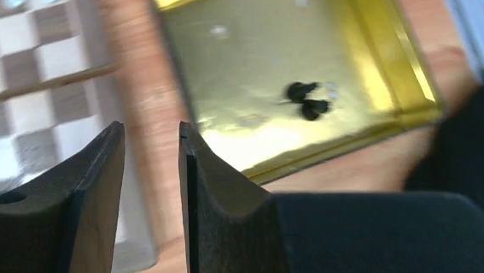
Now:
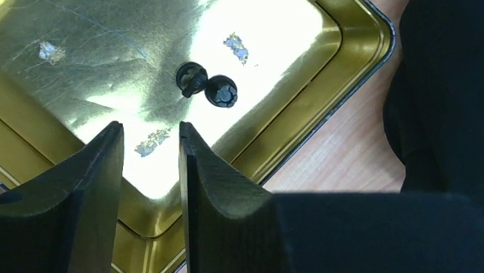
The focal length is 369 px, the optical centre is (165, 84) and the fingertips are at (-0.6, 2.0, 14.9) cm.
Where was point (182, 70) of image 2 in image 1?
[294, 85]
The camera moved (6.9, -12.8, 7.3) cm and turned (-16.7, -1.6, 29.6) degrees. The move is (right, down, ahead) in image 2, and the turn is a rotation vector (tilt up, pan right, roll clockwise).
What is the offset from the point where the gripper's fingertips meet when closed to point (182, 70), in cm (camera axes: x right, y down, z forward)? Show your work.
Match in image 1: (294, 85)
Lens distortion: small
Without the rotation = (294, 85) rotated by (16.7, 1.6, -29.6) degrees = (268, -95)
Disparity in y = -95 - 70 = -165 px
Pixels from centre = -95 - 84 = -179 px
Depth = (focal length * move down - pixels from centre * move ahead) / disparity = (369 * (-12.8) - (-179) * 7.3) / (-165) = (-4723.2 - (-1306.7)) / (-165) = -3416.5 / (-165) = 20.7 cm
Right of the camera = (x - centre x) * depth / focal length = (182 - 165) * 20.7 / 369 = 1.0 cm
Down from the camera = (y - centre y) * depth / focal length = (70 - 84) * 20.7 / 369 = -0.8 cm
From the fingertips = (right, down, depth) - fingertips = (1.0, -0.8, 20.7) - (-0.6, 2.0, 14.9) = (1.6, -2.8, 5.8) cm
Is that point where the fingertips would close? no
